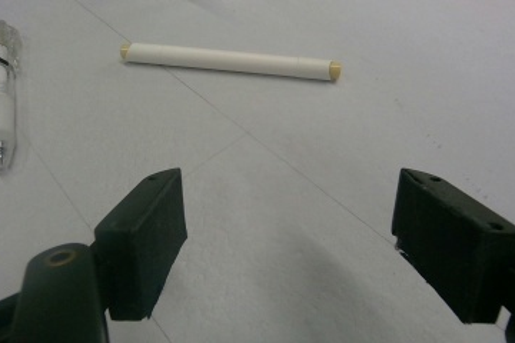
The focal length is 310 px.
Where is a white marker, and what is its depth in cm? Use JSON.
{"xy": [231, 60], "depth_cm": 20.3}
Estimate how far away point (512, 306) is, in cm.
6.5
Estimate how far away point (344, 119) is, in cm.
18.5
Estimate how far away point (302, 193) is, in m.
0.154
